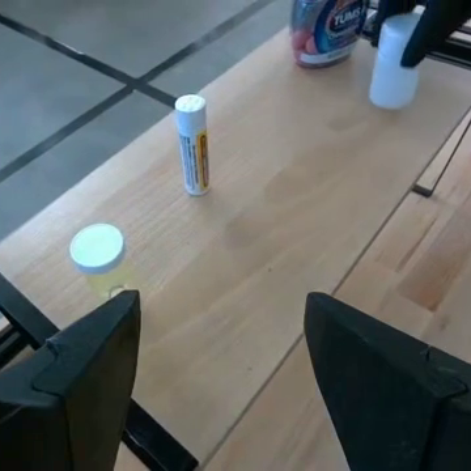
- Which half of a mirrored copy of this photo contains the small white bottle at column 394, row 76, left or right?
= left
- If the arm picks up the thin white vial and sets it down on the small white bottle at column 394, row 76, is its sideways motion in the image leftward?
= no
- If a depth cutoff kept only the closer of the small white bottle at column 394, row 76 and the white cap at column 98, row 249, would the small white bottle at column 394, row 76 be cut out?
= yes
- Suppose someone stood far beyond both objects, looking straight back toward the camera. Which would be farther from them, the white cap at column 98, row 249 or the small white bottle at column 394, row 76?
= the white cap
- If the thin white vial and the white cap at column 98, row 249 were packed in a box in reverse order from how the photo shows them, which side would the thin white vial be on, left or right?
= left
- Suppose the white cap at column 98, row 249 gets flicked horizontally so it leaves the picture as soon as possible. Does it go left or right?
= left
